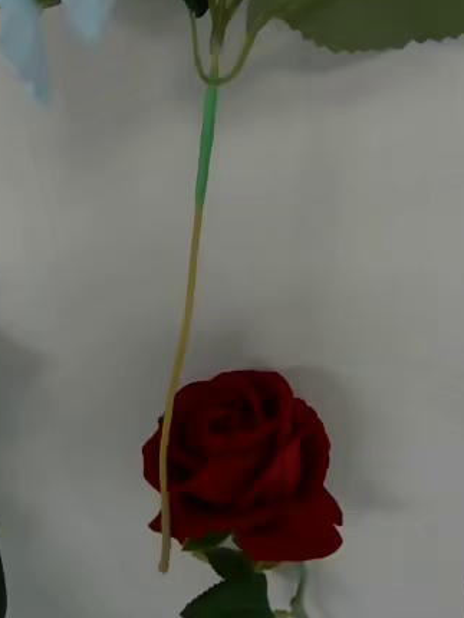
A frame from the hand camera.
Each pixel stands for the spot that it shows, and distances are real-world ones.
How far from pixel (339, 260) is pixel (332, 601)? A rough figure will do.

It's about 8 inches.

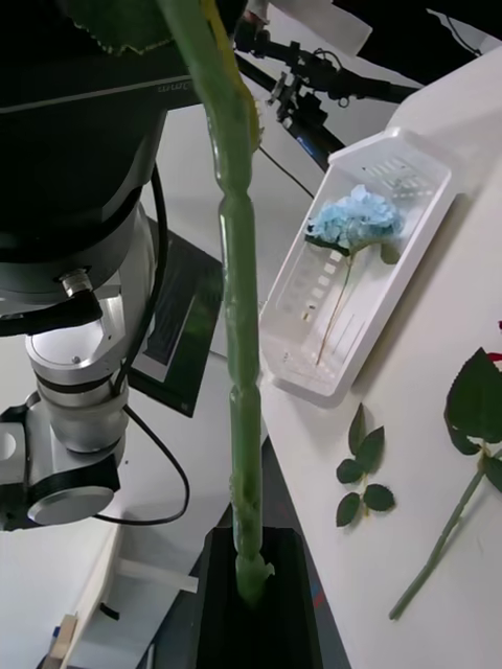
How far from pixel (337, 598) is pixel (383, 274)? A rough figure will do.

It's about 17 inches.

